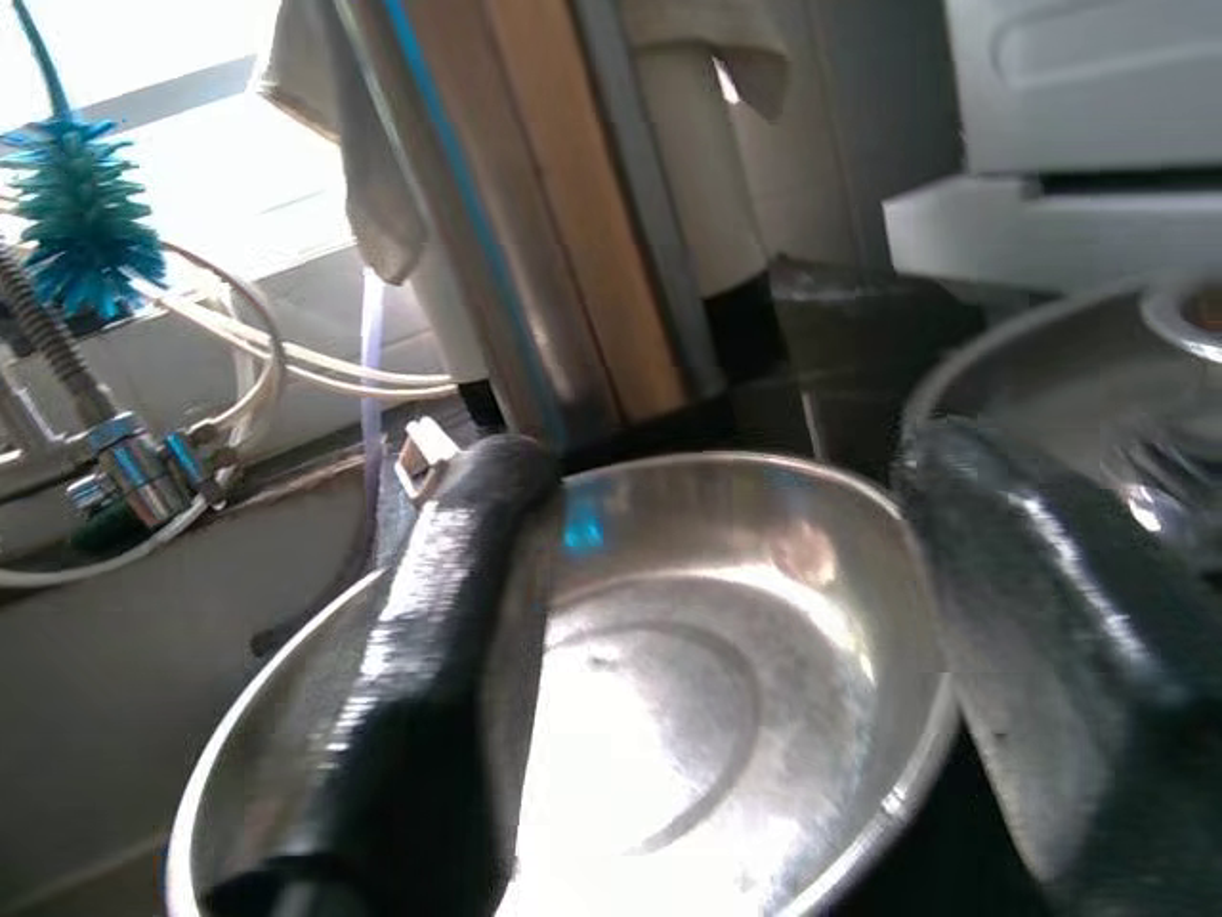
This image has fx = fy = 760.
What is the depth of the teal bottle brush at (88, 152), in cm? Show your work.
Real span ≈ 4.7 cm
Opposite edges: (21, 173), (125, 142)
Span in the image = √((125 - 21)² + (173 - 142)²) = 109 px
Distance from the camera = focal length · real span / span in the image = 760 · 4.7 / 109 = 32.8 cm
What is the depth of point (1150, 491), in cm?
19.1
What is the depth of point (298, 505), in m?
0.508
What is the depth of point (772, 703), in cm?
18.3
